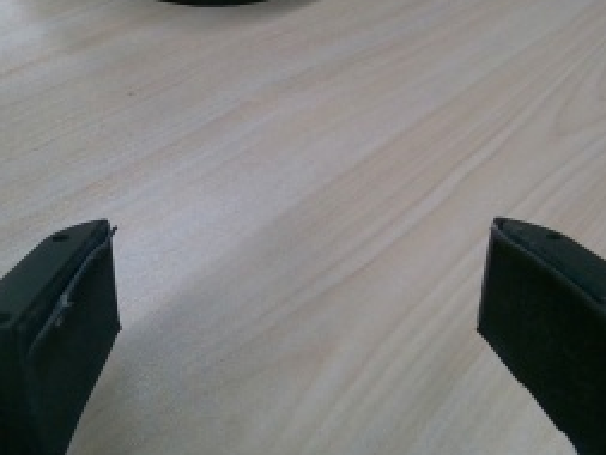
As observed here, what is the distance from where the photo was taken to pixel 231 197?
154mm

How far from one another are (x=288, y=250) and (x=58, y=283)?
86 millimetres

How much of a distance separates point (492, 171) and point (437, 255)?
4.7 cm

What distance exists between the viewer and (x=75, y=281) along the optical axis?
7.6cm

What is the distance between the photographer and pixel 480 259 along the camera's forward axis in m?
0.18

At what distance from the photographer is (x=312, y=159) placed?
0.562 feet

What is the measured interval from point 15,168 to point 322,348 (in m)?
0.10

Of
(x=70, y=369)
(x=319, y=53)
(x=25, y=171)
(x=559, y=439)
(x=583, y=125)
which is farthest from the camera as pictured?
(x=583, y=125)

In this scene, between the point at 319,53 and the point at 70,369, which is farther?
the point at 319,53

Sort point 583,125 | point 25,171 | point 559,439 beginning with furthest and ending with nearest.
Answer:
point 583,125
point 559,439
point 25,171

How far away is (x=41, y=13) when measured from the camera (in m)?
0.16

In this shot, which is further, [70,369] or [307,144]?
[307,144]

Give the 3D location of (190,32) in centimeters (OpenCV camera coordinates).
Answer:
(-4.0, -6.9, 17.8)

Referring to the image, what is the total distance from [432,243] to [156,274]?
0.290 ft

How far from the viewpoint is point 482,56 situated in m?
0.23

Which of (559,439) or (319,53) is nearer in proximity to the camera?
(559,439)

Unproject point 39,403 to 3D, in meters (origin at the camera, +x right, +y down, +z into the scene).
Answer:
(-0.035, 0.023, 0.065)

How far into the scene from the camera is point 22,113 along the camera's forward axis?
0.14m

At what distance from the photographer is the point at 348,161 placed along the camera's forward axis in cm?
17.6

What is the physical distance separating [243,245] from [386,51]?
10.7 centimetres

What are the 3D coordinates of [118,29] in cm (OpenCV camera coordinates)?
(-6.2, -6.6, 16.7)

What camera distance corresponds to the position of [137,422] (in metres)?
0.12

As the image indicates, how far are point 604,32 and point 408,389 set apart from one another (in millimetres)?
220
